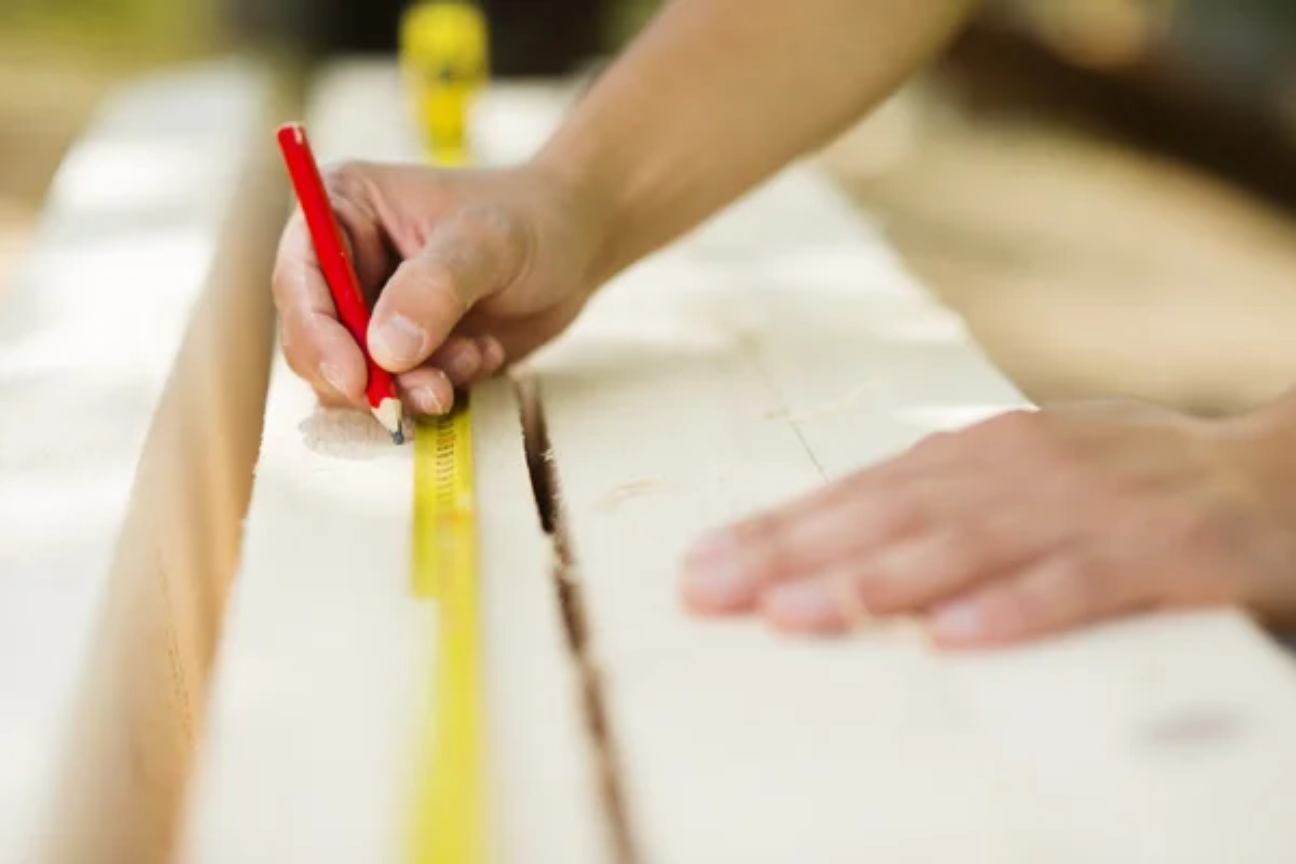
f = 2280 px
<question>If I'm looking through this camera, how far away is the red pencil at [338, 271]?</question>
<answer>~0.776 m</answer>
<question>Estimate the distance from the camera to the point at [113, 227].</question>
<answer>~0.962 m</answer>
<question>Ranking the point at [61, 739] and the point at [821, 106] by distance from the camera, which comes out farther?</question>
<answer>the point at [821, 106]</answer>
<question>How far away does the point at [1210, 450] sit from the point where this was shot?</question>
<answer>~0.673 m</answer>
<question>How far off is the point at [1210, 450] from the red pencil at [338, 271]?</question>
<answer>~0.297 m</answer>
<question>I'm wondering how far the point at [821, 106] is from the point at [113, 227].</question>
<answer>~0.303 m</answer>
